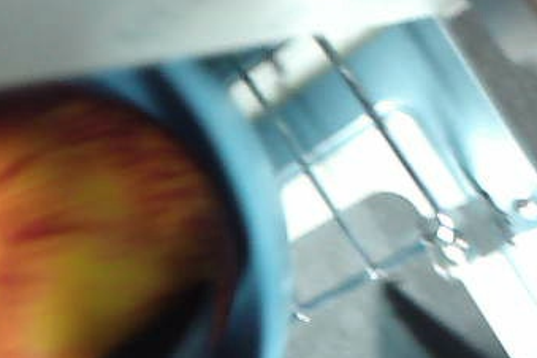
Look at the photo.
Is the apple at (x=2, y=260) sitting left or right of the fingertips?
Left, that's it.

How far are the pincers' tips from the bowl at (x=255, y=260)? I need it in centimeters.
1.4 cm from the fingertips.

